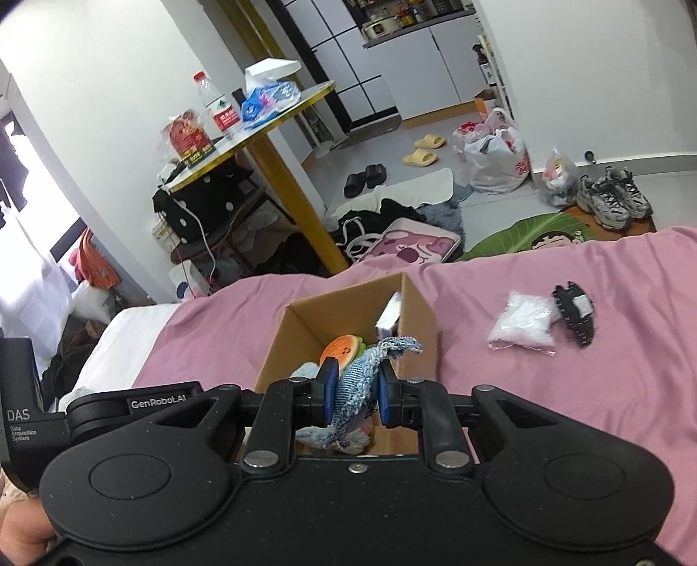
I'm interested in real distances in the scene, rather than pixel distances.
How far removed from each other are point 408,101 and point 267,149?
5.621ft

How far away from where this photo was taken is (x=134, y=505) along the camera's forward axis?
35mm

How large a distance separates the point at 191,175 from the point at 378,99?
98.27 inches

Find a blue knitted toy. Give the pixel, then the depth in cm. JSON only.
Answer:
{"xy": [361, 379], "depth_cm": 12.3}

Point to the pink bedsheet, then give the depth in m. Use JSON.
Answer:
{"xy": [599, 385], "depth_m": 0.223}

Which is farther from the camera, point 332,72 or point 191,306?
point 332,72

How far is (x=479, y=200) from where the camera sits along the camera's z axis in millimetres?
1250

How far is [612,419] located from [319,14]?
312.5 cm

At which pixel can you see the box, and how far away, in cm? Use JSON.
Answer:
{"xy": [418, 313], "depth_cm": 30.1}

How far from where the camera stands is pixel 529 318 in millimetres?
276

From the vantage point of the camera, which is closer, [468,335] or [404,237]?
[468,335]

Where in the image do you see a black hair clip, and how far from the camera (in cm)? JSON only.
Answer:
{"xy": [575, 313], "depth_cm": 25.2}

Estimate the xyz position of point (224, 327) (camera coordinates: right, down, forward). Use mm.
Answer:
(-247, 73, 559)

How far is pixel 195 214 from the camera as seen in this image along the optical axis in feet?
3.720

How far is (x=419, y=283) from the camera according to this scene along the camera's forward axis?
0.411 m

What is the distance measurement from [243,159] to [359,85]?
1.874 meters

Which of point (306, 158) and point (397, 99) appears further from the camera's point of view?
point (306, 158)

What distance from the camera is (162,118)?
1.241m

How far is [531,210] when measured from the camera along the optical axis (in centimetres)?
107.2

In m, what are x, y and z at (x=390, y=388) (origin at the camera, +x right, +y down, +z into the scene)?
(0.010, 0.033, 0.102)

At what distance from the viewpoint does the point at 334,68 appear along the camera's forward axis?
96.00 inches
